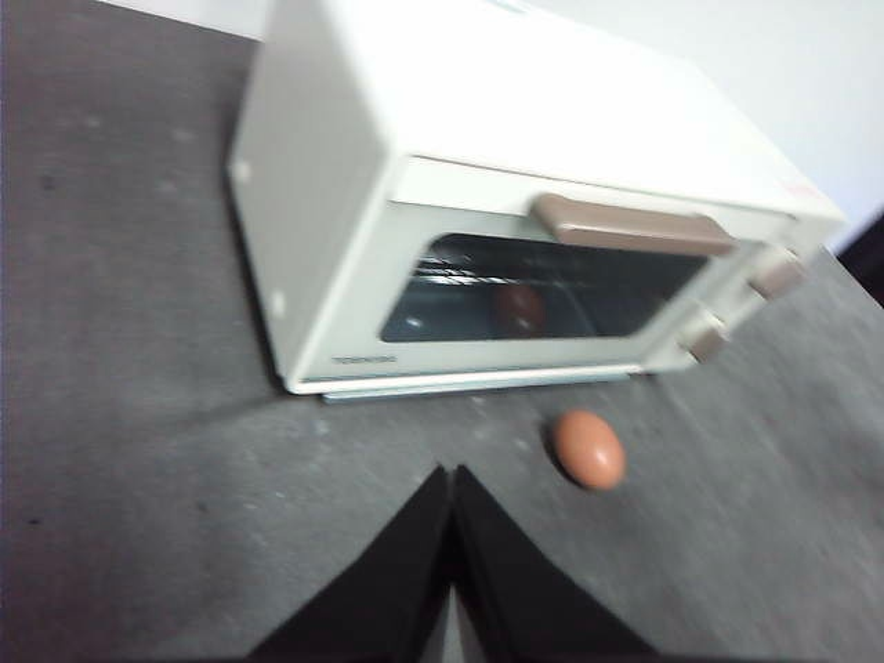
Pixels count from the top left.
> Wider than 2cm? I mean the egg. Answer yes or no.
yes
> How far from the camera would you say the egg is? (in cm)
about 44.5cm
